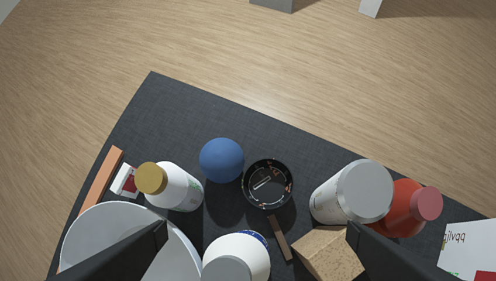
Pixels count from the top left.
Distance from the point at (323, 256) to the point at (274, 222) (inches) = 5.1
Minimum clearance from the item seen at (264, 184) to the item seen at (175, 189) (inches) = 2.1
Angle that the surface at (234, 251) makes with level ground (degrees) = 67
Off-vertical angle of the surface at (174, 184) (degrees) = 27
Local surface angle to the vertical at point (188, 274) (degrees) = 90
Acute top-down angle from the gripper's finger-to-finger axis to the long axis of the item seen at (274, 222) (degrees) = 67
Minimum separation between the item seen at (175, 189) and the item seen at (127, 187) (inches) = 1.6
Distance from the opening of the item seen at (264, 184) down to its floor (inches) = 0.8
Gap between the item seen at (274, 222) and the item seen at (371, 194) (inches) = 1.7
